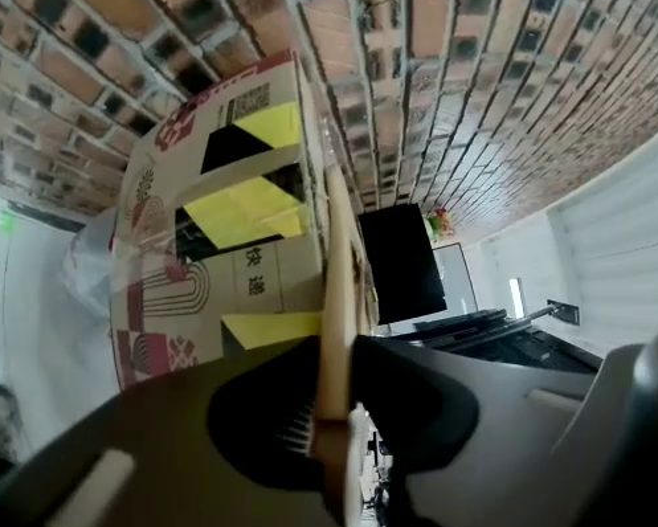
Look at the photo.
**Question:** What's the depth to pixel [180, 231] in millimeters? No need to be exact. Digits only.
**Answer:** 150

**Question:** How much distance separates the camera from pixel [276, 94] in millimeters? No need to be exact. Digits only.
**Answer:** 139

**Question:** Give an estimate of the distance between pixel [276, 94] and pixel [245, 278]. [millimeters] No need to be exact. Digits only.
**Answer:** 161

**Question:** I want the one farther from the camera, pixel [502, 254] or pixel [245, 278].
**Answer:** pixel [502, 254]

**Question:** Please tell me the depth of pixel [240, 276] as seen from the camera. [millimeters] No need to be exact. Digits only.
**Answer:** 128

